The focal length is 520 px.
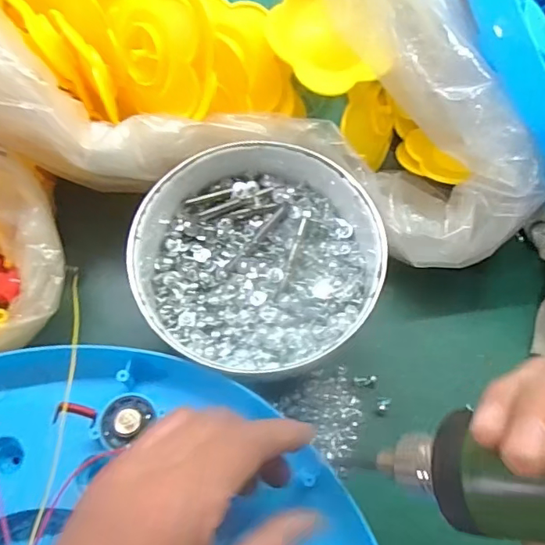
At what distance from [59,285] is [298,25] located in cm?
21.2

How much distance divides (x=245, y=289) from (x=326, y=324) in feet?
0.180

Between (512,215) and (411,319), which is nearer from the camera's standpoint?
(512,215)

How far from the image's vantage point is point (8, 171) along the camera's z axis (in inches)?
11.43

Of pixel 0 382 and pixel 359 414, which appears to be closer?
pixel 0 382

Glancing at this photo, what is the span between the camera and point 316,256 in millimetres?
334

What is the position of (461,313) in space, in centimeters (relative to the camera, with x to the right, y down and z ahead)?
(12.7, 2.7, 34.6)

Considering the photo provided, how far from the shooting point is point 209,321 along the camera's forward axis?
1.038 ft

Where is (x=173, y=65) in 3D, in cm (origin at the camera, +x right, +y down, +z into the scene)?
(-5.6, -11.7, 29.8)

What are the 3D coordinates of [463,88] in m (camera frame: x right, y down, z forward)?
(0.102, -0.098, 0.279)

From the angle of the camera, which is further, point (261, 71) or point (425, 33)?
point (261, 71)

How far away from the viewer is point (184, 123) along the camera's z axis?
0.305m

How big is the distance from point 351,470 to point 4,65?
0.282 meters

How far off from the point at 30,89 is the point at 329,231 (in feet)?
0.611

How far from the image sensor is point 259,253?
1.094 ft

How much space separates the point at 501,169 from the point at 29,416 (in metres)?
0.291

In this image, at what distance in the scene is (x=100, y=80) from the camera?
0.306m

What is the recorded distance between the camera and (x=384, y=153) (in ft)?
1.239

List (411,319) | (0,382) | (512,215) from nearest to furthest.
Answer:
1. (0,382)
2. (512,215)
3. (411,319)

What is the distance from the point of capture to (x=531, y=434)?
137mm

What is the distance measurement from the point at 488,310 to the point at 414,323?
0.052 m

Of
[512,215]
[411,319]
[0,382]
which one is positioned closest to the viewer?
[0,382]

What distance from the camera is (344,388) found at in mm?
315
